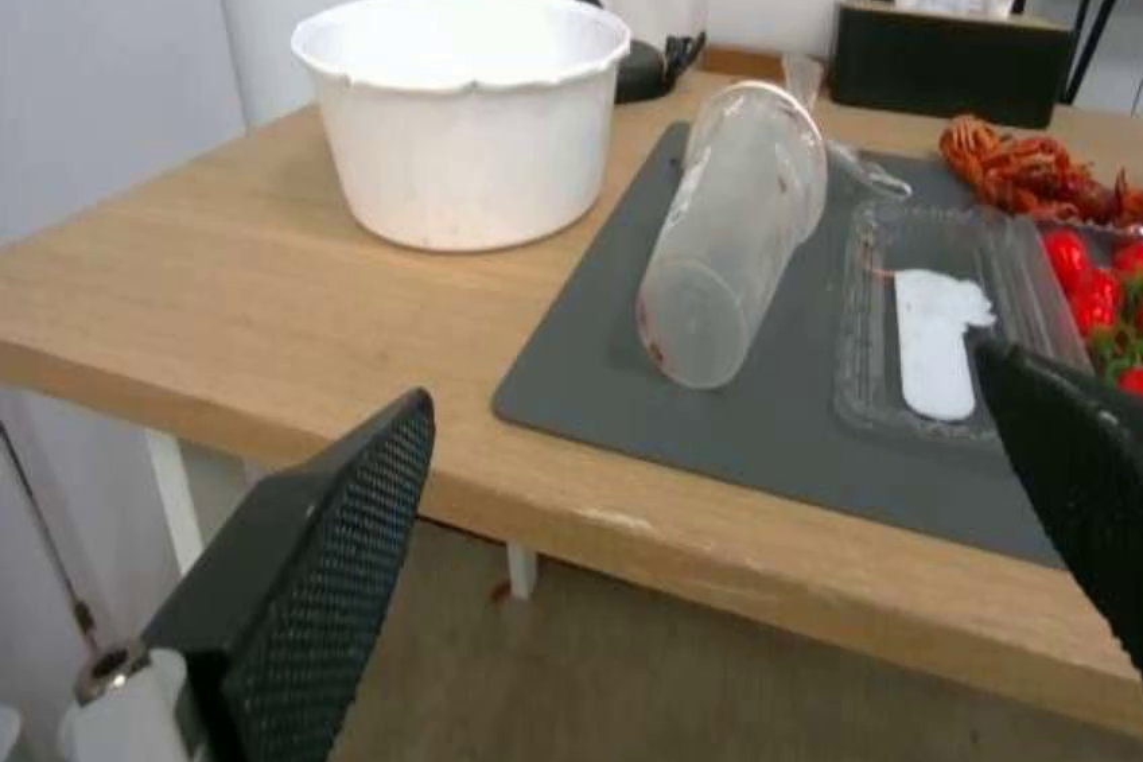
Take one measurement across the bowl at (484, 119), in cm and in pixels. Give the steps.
Real size ≈ 18.0 cm
Opposite edges: (322, 119), (609, 119)
Size in pixels = 609 - 322 = 287 px
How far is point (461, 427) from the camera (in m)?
0.30
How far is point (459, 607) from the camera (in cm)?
118.6
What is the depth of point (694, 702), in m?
1.07
